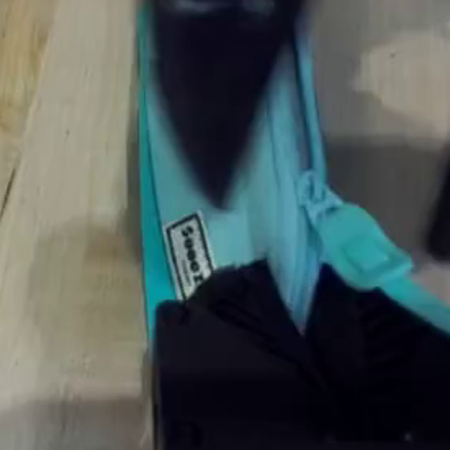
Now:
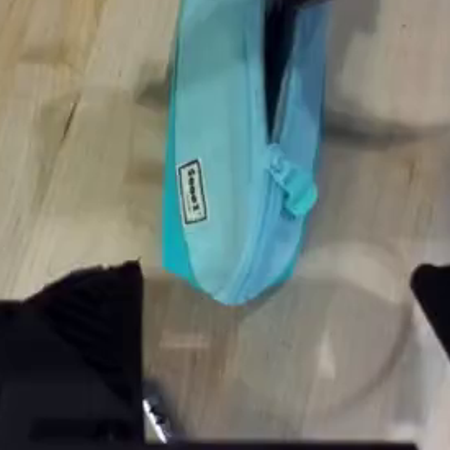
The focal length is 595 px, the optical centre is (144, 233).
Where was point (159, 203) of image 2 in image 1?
[140, 279]
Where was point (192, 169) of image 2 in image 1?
[188, 227]
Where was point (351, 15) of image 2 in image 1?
[331, 48]
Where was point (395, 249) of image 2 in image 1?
hidden
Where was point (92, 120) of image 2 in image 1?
[37, 189]
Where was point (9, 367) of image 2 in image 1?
on the gripper
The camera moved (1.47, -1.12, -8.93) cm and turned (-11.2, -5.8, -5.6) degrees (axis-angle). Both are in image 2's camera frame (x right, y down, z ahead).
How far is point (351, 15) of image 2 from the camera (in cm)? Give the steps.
In image 1: (331, 48)
Lens distortion: small
With the camera's turn undone = (331, 48) rotated by (11.2, 5.8, 5.6) degrees = (445, -75)
Shift in x = 445 − 351 = 94 px
Pixels from centre = 445 − 144 = 301 px
Depth = (focal length × move right − pixels from centre × move ahead) ÷ shift = (595 × 1.47 − 301 × (-8.93)) ÷ 94 = (874.65 − (-2687.93)) ÷ 94 = 3562.58 ÷ 94 = 37.9 cm
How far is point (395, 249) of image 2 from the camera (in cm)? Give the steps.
In image 1: hidden, so can't triangulate
Depth ≈ 34.8 cm
